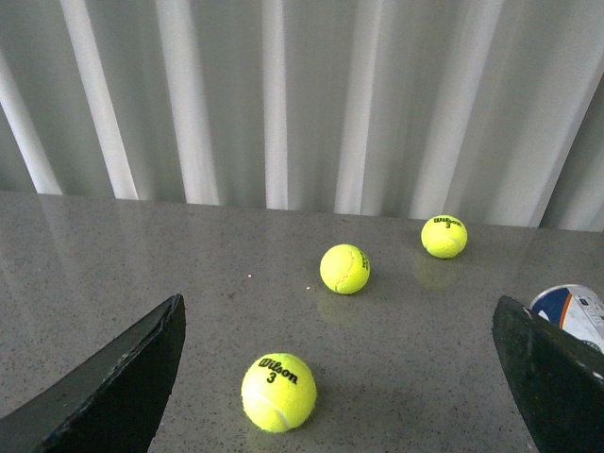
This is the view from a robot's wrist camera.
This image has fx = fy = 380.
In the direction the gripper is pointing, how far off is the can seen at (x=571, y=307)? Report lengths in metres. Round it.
0.22 metres
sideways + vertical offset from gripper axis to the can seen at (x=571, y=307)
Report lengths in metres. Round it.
0.27 metres right, 0.19 metres down
